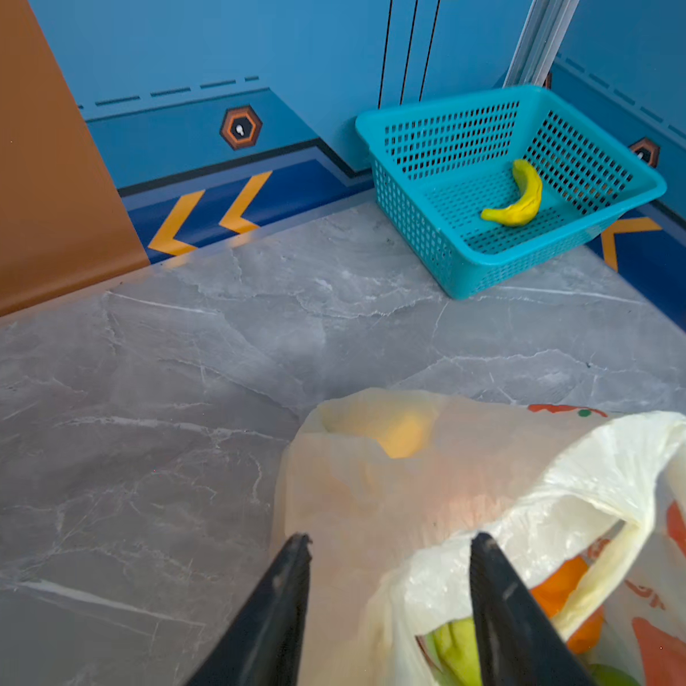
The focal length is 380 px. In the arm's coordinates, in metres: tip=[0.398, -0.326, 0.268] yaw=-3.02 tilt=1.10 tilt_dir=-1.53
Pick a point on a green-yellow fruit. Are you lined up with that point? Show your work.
Green-yellow fruit: at (455, 637)
Going straight down, the gripper lands at: (333, 612)
Offset right in the image: about 0.077 m
Offset up in the image: about -0.015 m
Image right, in the arm's axes = (cos(yaw), sin(yaw)) = (cos(-3.02), sin(-3.02)) = (-0.993, -0.121)
Image up, in the arm's axes = (-sin(yaw), cos(yaw)) = (0.121, -0.993)
Move = offset right * image right + offset up * image up = 0.077 * (-0.993, -0.121) + (-0.015) * (0.121, -0.993) = (-0.078, 0.006) m
Goal = tip + move = (0.398, -0.326) + (-0.078, 0.006) = (0.320, -0.320) m
Length of the move = sqrt((-0.078)^2 + 0.006^2) = 0.078 m
Lined up (within 0.02 m)? 0.078 >= 0.02, so no
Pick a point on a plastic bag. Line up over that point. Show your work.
Plastic bag: at (566, 491)
Going straight down, the gripper lands at: (333, 612)
Offset right in the image: about 0.082 m
Offset up in the image: about 0.029 m
Image right, in the arm's axes = (cos(yaw), sin(yaw)) = (cos(-3.02), sin(-3.02)) = (-0.993, -0.121)
Image up, in the arm's axes = (-sin(yaw), cos(yaw)) = (0.121, -0.993)
Move = offset right * image right + offset up * image up = 0.082 * (-0.993, -0.121) + 0.029 * (0.121, -0.993) = (-0.078, -0.039) m
Goal = tip + move = (0.398, -0.326) + (-0.078, -0.039) = (0.320, -0.365) m
Length of the move = sqrt((-0.078)^2 + (-0.039)^2) = 0.087 m
Lined up already (within 0.02 m)? 0.087 >= 0.02, so no
